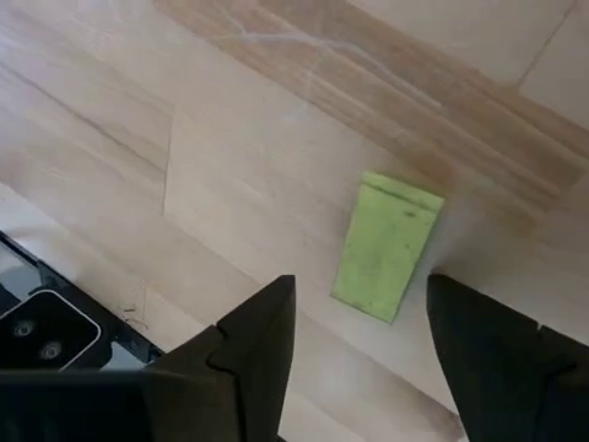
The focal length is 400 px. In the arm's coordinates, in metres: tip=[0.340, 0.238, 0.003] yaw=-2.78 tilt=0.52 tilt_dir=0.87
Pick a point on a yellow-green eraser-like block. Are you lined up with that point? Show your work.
Yellow-green eraser-like block: pixel (396, 213)
Spot straight below the gripper: (372, 271)
Gap right in the image ~ 0.004 m
Gap up in the image ~ 0.022 m
Image right, in the arm's axes = (cos(yaw), sin(yaw)) = (cos(-2.78), sin(-2.78)) = (-0.935, -0.354)
Image up, in the arm's axes = (-sin(yaw), cos(yaw)) = (0.354, -0.935)
Move = gap right * image right + gap up * image up = 0.004 * (-0.935, -0.354) + 0.022 * (0.354, -0.935) = (0.004, -0.022) m
Target = tip + move = (0.340, 0.238) + (0.004, -0.022) = (0.344, 0.216) m
Length of the move = sqrt(0.004**2 + (-0.022)**2) = 0.022 m
Lined up (within 0.02 m)? 0.022 >= 0.02, so no
